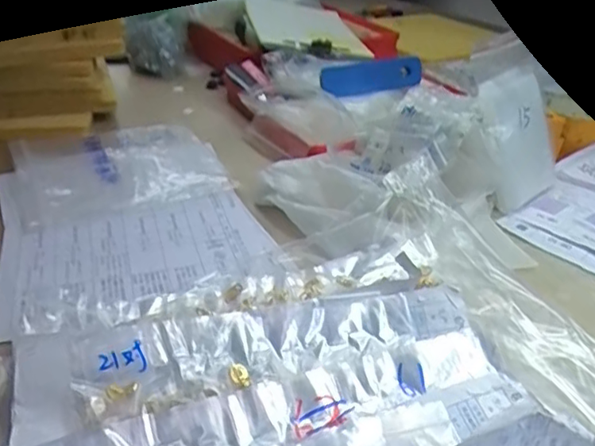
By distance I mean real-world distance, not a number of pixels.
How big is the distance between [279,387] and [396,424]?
0.072 meters

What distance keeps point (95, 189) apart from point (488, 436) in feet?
1.510

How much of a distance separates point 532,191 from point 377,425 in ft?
1.227

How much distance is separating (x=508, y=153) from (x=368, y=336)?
0.264 meters

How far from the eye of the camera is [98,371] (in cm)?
35.1

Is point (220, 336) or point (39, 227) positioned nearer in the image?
point (220, 336)

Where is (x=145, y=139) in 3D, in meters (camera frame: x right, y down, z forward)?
(-0.180, -0.099, 0.697)

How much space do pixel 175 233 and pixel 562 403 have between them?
326 mm

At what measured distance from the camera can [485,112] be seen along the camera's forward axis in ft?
1.811

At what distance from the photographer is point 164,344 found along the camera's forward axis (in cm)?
36.8

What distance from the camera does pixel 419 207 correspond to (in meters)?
0.493

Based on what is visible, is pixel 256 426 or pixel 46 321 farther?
pixel 46 321

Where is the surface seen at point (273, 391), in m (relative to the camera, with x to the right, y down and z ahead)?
(-0.014, 0.100, 0.348)

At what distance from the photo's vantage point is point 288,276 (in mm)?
448

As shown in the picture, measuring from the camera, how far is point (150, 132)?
710mm

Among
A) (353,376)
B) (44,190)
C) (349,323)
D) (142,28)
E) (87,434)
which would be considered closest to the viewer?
(87,434)

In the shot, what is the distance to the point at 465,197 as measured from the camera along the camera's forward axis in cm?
55.2

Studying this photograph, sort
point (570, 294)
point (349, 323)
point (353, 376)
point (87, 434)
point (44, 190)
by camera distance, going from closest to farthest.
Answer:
point (87, 434)
point (353, 376)
point (349, 323)
point (570, 294)
point (44, 190)

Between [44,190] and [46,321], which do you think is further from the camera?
[44,190]

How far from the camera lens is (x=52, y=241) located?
49.6 cm

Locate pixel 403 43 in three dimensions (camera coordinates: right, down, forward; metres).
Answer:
(0.196, -0.332, 1.084)

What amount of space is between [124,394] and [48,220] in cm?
24.2

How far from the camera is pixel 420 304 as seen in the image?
0.410 m
